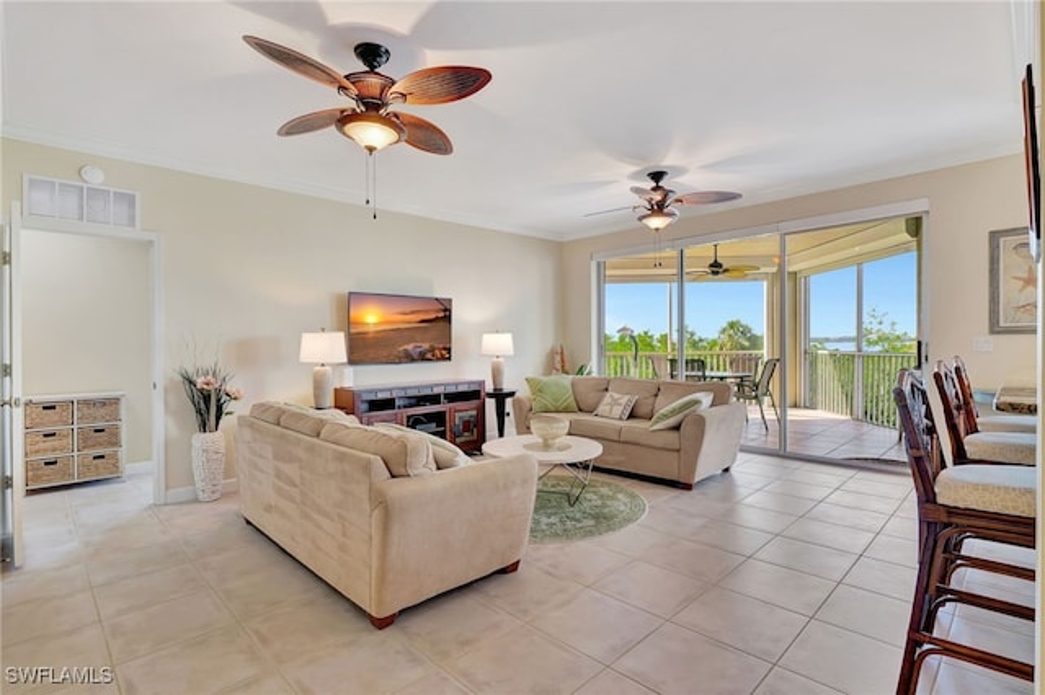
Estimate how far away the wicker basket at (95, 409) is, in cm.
461.7
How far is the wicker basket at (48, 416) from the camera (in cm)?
439.1
